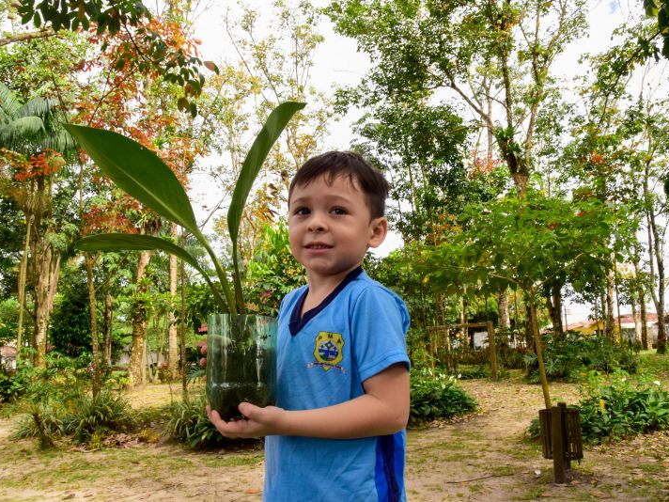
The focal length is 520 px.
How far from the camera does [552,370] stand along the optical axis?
10580mm

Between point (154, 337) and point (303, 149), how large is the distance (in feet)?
59.6

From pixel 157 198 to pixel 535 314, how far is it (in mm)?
4171

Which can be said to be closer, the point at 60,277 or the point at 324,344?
the point at 324,344

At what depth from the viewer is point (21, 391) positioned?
980 cm

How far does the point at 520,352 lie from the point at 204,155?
1008 centimetres

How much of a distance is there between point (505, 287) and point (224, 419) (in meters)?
4.12

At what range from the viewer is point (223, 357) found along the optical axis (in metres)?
0.84

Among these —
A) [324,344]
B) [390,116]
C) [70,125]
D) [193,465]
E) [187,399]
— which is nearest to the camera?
[70,125]

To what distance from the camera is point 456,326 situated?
11516 mm

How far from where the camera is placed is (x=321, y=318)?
3.27ft

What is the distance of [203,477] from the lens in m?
4.57

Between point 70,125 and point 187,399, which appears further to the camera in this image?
point 187,399

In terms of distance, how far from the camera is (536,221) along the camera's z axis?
4192 mm

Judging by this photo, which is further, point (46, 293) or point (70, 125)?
point (46, 293)

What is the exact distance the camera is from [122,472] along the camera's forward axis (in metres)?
4.88

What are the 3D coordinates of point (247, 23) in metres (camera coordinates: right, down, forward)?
(-2.43, -6.38, 14.56)

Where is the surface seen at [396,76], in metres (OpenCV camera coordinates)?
(1.22, -3.46, 10.37)

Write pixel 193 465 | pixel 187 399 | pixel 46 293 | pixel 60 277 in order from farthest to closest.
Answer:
pixel 60 277 → pixel 46 293 → pixel 187 399 → pixel 193 465

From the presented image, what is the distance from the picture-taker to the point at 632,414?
5.49 m

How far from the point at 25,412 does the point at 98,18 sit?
766 cm

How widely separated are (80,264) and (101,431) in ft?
41.8

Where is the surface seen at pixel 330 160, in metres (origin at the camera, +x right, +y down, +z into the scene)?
(-0.01, -0.18, 1.06)
